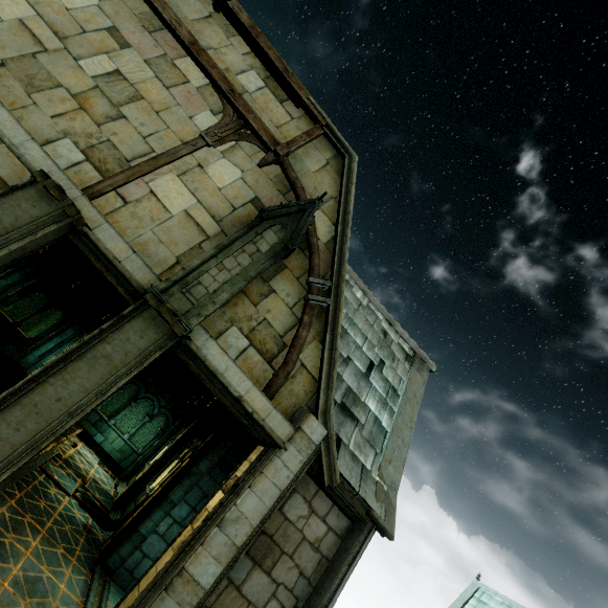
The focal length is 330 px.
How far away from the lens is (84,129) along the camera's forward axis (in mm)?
6208

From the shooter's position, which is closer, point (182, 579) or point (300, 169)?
point (182, 579)

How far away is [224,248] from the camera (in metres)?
6.29

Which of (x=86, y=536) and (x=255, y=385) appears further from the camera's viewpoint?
(x=86, y=536)

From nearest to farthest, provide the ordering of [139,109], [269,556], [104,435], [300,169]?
[269,556], [139,109], [300,169], [104,435]

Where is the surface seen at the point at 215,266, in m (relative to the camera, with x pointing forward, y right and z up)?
(6.17, -1.62, 0.70)

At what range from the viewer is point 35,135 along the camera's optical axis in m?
5.85

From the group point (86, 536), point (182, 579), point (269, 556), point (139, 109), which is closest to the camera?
point (182, 579)

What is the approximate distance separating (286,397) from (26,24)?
8.48 metres

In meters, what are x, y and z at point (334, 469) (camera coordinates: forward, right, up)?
(6.44, 0.59, -3.13)

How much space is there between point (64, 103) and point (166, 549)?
7.98 metres

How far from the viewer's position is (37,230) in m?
5.12

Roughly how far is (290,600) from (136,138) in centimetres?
902

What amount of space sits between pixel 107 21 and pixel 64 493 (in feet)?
38.1

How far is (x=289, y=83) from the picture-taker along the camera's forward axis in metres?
8.34

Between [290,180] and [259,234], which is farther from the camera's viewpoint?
[290,180]

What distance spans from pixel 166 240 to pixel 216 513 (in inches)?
189

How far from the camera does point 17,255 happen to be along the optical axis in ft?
17.1

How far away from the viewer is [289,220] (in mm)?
7059

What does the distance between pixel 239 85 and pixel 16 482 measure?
10.4 metres

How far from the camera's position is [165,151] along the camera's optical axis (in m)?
6.70

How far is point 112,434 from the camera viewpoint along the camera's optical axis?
1592cm

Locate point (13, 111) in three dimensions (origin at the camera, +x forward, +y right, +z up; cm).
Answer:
(579, -497, 330)
